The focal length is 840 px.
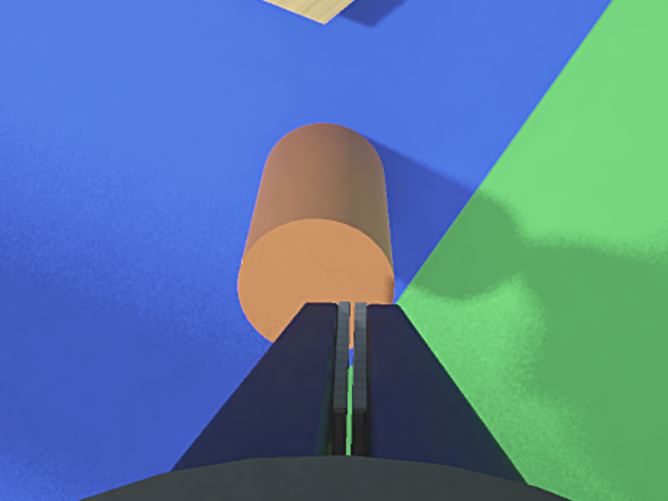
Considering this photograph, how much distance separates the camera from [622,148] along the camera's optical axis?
213 mm

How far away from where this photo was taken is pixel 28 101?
0.685ft

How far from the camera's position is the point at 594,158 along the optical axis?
0.703 feet

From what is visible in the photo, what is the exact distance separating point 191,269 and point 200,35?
6.4cm

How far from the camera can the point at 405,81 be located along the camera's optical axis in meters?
0.205

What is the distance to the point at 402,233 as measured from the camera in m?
0.224

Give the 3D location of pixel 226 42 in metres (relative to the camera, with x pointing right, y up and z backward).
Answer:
(-0.026, 0.050, -0.201)

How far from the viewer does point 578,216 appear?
0.222 metres

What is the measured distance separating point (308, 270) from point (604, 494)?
0.155m

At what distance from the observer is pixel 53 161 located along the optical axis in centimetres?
21.6

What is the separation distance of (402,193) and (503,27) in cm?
4.8

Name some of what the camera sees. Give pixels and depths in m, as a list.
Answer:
- cylinder [316, 228]: 0.162 m

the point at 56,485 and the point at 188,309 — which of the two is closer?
the point at 188,309

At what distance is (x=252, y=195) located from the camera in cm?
22.0

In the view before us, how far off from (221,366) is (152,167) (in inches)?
2.52

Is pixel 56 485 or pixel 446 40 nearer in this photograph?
pixel 446 40

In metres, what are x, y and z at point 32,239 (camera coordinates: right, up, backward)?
(-0.082, 0.003, -0.227)
